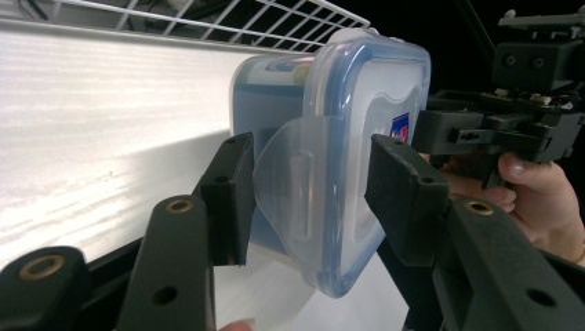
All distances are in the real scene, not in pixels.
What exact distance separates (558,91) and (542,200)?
75 mm

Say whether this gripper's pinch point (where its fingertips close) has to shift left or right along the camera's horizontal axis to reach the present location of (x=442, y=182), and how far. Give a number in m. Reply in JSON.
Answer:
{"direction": "right", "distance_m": 0.031}

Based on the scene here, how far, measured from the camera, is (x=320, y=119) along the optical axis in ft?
0.32

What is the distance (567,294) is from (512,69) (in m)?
0.23

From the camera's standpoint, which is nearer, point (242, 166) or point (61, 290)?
point (61, 290)

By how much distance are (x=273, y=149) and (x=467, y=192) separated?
7.00 inches

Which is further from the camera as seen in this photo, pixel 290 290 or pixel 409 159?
pixel 290 290

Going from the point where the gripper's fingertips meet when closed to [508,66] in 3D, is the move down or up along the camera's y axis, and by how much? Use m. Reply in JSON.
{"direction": "up", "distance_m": 0.068}

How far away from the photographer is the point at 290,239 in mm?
121

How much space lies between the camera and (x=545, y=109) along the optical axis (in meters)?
0.19

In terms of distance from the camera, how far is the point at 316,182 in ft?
0.34

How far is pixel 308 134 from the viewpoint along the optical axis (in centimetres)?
10.1

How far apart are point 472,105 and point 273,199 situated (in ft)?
0.61

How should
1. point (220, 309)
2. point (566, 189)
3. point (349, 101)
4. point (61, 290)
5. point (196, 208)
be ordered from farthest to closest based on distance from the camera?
point (220, 309), point (566, 189), point (349, 101), point (196, 208), point (61, 290)

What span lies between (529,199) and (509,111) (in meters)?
0.07

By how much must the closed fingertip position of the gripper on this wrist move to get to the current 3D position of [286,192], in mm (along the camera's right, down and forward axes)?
(-7, 15, 7)

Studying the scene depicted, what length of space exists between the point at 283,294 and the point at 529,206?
0.967 feet

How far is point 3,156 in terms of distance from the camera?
17.1 cm

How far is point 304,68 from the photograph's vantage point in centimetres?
10.8

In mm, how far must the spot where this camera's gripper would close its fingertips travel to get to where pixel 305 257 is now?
43

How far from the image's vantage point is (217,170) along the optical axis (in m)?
0.09

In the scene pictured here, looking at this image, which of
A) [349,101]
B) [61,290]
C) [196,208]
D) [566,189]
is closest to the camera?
[61,290]

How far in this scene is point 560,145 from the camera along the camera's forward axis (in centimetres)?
17.7

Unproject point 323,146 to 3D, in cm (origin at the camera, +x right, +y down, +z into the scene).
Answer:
(1.0, -0.6, 9.8)

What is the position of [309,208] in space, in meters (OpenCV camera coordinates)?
(0.006, 0.016, 0.109)

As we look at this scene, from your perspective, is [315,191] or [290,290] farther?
[290,290]

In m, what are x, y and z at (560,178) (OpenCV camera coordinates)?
(0.177, 0.008, 0.196)
